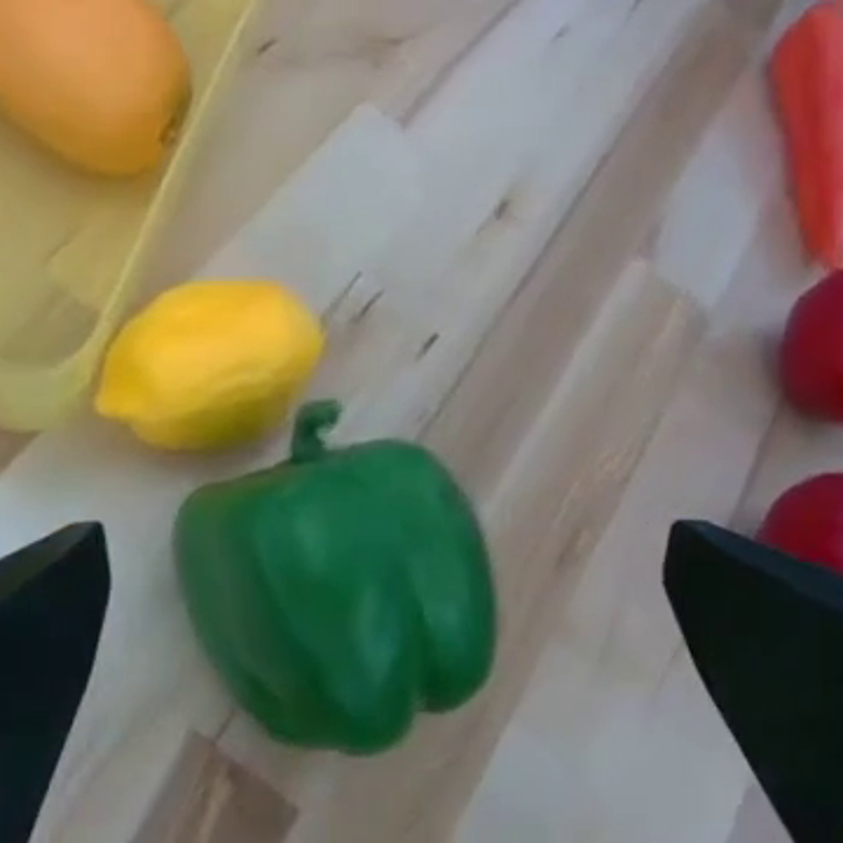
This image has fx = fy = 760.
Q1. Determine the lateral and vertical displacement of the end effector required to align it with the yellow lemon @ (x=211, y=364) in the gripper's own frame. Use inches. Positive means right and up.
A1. (-1.6, 0.0)

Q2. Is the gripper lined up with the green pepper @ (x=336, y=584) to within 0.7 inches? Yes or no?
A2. No

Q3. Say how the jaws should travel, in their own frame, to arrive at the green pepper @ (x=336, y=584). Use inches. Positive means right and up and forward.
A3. (-0.2, -1.5, 2.1)

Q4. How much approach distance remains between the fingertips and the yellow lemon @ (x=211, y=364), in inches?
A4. 4.3

